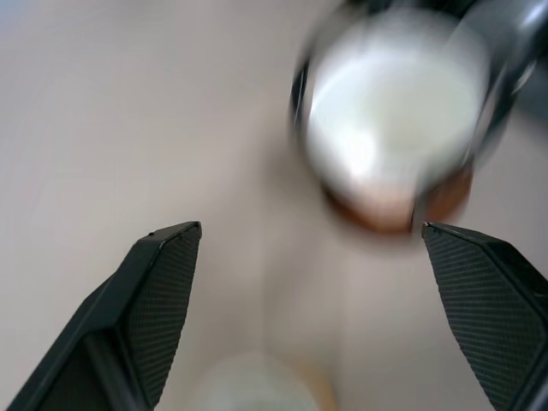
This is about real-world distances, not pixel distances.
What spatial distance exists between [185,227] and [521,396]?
83 millimetres

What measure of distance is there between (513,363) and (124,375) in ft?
0.243

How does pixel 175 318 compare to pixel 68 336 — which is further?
pixel 175 318

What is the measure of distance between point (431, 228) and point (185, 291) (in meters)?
0.073

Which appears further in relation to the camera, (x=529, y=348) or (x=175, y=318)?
(x=175, y=318)

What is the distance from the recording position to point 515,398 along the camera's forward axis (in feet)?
0.214

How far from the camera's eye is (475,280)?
77 mm

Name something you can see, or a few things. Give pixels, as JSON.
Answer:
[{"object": "holder", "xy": [394, 120]}]

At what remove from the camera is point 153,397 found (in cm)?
6.9

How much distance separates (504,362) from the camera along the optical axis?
0.068 m

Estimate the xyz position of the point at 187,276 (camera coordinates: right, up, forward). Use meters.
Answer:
(-0.024, -0.019, 0.091)

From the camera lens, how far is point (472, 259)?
0.259ft

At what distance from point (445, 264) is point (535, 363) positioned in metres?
0.033

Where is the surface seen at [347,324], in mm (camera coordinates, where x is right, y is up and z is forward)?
(49, -80, 230)

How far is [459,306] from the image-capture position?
85 millimetres

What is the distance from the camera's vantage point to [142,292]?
6.4 cm

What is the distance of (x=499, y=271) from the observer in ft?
0.228
